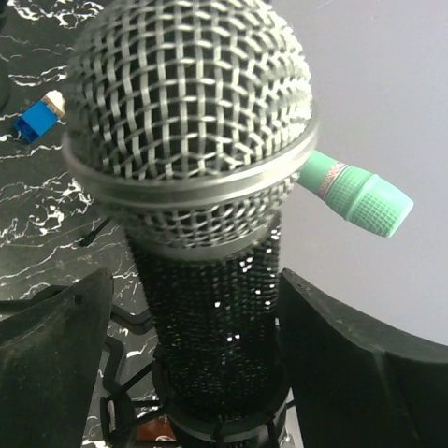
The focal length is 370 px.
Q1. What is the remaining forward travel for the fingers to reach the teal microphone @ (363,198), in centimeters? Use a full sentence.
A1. Measured along the approach axis, the fingertips are short of the teal microphone @ (363,198) by 12.7 cm.

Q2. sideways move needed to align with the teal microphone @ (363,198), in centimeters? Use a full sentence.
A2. Laterally, the teal microphone @ (363,198) lies away from the gripper tips by 13.5 cm to the right.

